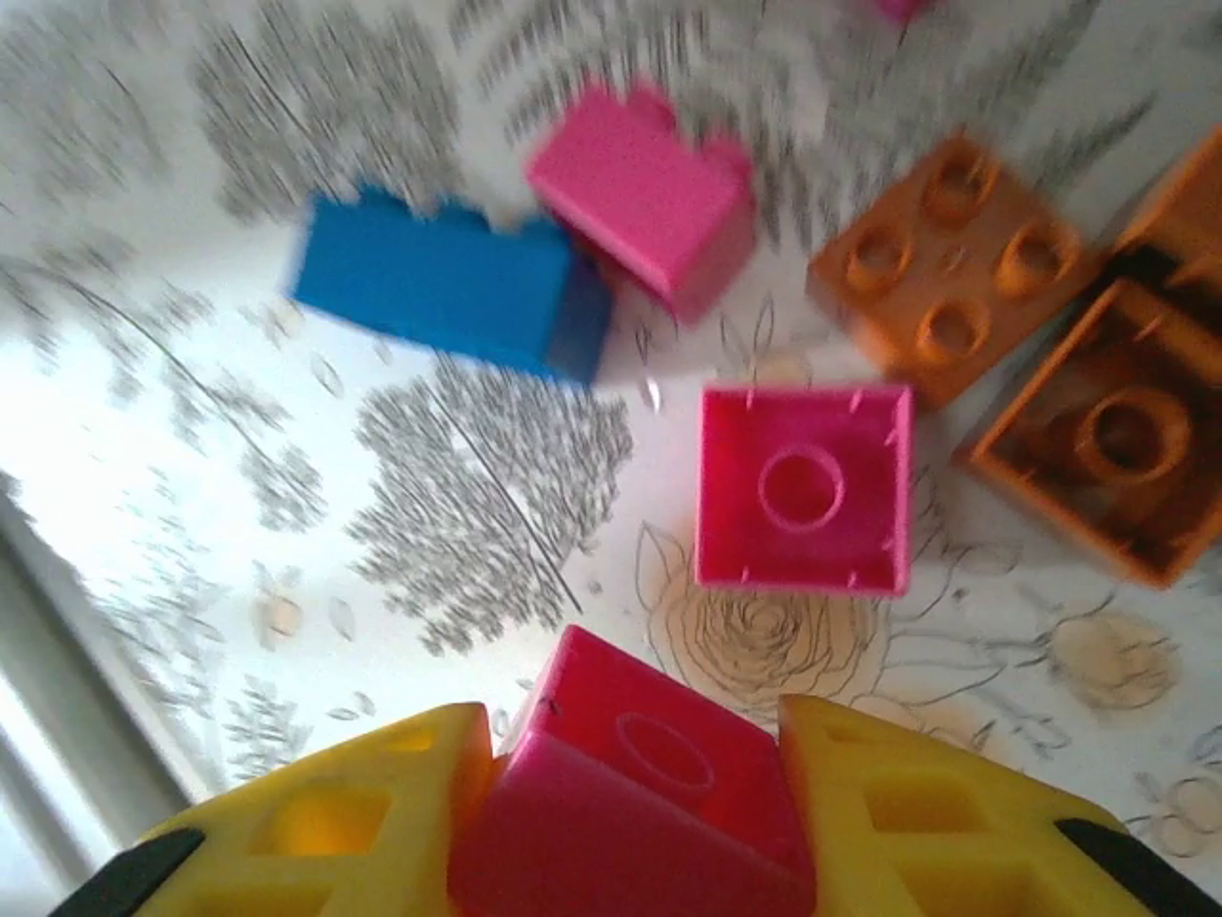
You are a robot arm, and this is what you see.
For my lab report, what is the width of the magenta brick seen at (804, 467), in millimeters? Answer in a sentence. I'd put it at 31 millimetres.
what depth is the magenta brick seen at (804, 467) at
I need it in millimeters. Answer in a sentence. The camera is 117 millimetres from the magenta brick seen at (804, 467).
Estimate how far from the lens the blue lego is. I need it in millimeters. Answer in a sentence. The blue lego sits about 117 millimetres away.
